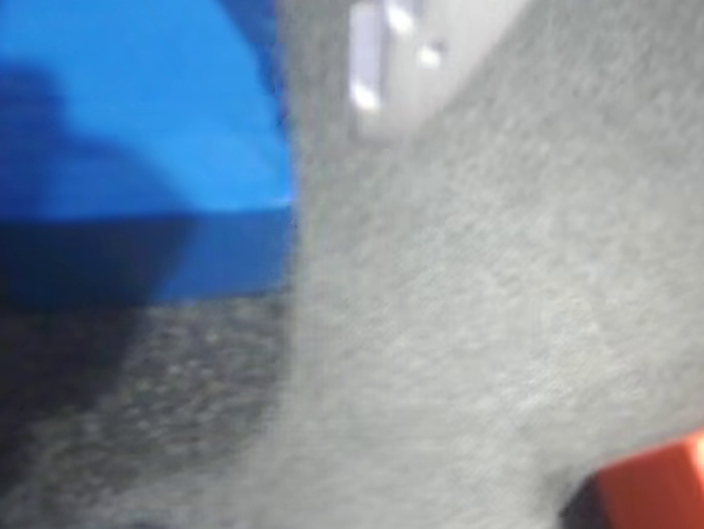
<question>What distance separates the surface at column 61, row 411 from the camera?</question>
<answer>Around 3.2 in.</answer>
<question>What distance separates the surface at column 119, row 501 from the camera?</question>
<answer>Around 3.2 in.</answer>
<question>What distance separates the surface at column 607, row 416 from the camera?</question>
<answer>Around 3.5 in.</answer>
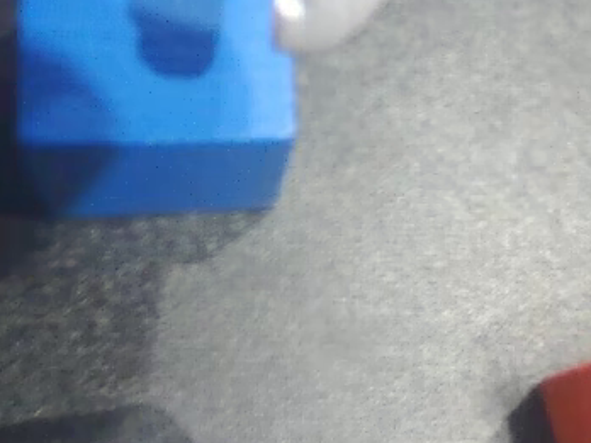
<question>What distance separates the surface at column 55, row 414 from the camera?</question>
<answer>Around 3.5 in.</answer>
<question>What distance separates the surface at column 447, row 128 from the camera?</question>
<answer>Around 4.0 in.</answer>
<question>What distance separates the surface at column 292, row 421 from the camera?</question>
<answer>Around 3.6 in.</answer>
